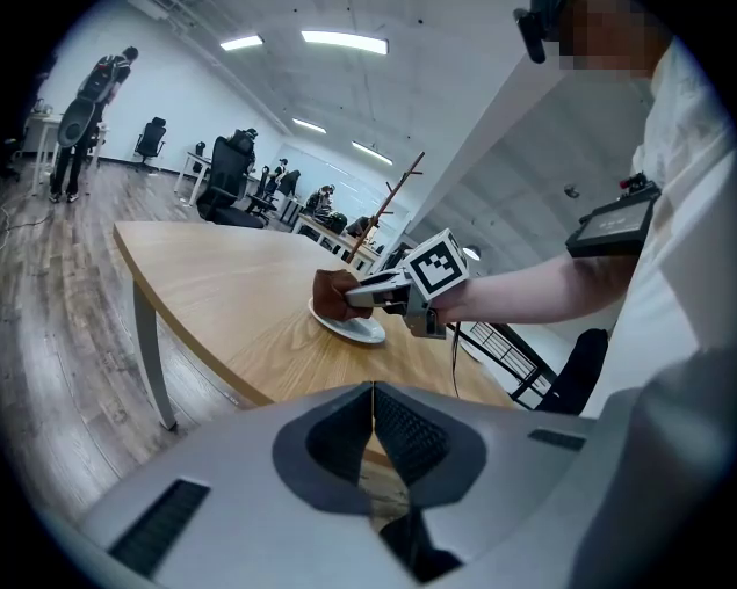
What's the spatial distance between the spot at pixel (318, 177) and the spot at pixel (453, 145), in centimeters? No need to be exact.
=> 392cm.
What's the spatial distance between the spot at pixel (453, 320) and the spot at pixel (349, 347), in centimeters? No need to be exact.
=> 18cm.
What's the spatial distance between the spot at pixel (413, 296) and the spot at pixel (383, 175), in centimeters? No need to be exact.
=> 562cm.
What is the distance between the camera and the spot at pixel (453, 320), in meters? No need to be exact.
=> 0.26m.
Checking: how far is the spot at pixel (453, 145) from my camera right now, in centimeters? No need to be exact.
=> 290cm.
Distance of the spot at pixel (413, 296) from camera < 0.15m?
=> No.
